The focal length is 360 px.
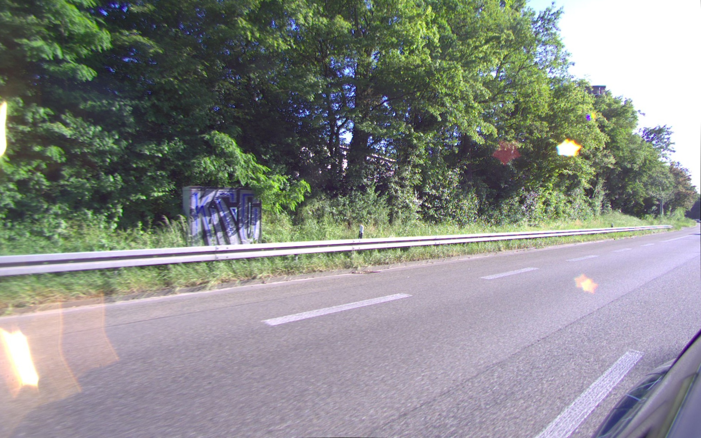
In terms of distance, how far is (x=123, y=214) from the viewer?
9.57 metres

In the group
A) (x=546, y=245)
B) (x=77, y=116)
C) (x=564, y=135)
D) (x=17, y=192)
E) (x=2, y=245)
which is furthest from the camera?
(x=564, y=135)

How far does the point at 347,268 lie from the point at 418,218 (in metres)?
9.67

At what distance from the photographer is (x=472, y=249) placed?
14384 millimetres

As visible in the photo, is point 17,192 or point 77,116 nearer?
point 17,192

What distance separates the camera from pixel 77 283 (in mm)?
6173

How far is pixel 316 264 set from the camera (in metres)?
9.43

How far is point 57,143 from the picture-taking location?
9005 millimetres

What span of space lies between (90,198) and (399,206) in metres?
12.1

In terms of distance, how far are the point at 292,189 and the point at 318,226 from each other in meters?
2.74

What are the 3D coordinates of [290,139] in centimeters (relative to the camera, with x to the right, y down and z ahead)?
(-206, -265, 1334)

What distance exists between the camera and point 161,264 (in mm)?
7397

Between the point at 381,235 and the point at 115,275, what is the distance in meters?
8.70

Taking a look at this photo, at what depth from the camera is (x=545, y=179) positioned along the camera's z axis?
90.8ft

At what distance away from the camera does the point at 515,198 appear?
24.4 m

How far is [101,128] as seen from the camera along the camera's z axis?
913 centimetres

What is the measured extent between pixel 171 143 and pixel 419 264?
8390 mm

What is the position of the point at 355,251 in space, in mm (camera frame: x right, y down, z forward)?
(281, 1039, 10628)

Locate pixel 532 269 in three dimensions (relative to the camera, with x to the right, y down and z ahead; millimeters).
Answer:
(5299, 1498, 10300)

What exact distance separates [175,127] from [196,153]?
7.78ft

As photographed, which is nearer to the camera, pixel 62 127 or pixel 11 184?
pixel 11 184

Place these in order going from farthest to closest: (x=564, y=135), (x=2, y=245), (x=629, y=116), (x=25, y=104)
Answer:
(x=629, y=116) → (x=564, y=135) → (x=25, y=104) → (x=2, y=245)

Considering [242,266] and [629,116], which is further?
[629,116]
